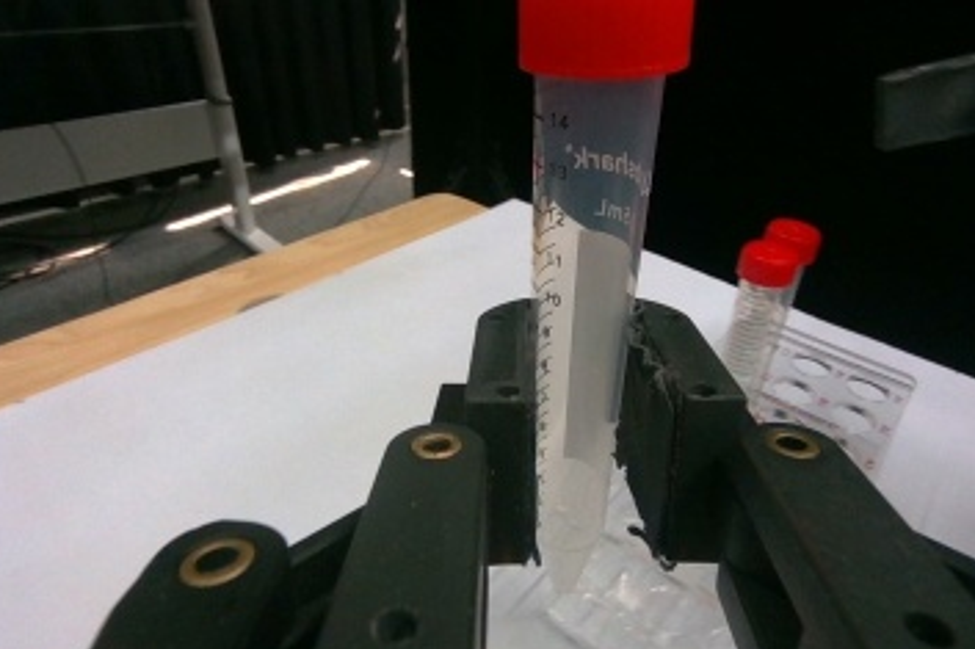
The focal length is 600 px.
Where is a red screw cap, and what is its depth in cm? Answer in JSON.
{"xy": [769, 260], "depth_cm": 22.3}
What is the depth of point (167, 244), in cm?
168.7
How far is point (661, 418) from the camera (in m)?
0.074
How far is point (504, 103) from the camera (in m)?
1.323
